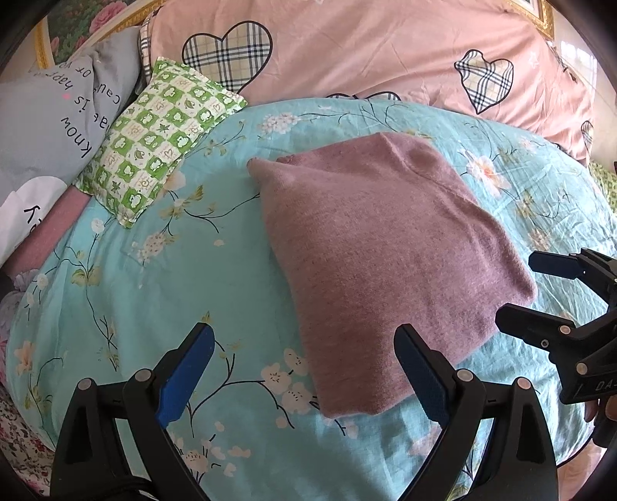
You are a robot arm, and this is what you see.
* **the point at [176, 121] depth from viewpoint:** 34.1 cm
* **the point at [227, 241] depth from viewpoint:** 26.6 cm
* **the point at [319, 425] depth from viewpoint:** 14.9 cm
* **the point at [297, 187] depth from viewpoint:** 22.1 cm
